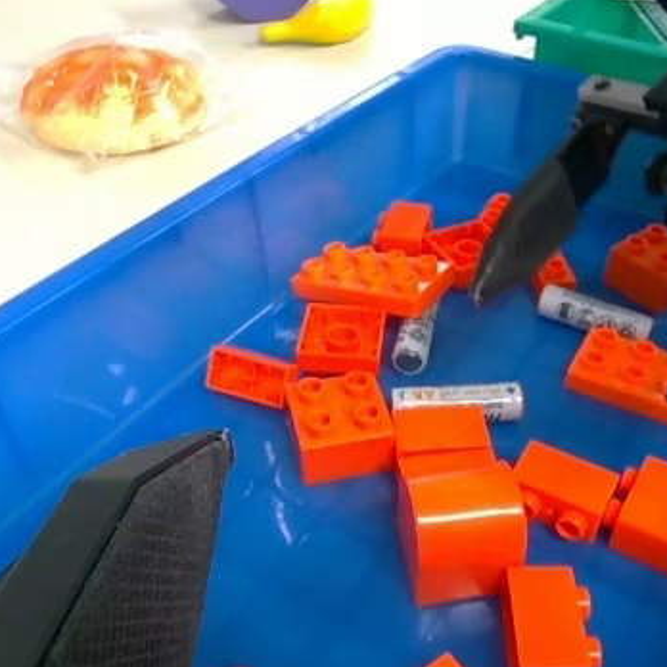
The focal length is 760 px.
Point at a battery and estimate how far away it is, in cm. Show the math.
Location: (501, 399)
Opposite edges: (391, 401), (524, 401)
Size in the image = 524 - 391 = 133 px
True size: about 4.6 cm
Depth = focal length * true size / size in the image = 760 * 4.6 / 133 = 26.3 cm
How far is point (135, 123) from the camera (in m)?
0.394
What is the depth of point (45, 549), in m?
0.067
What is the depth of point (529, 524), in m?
0.236
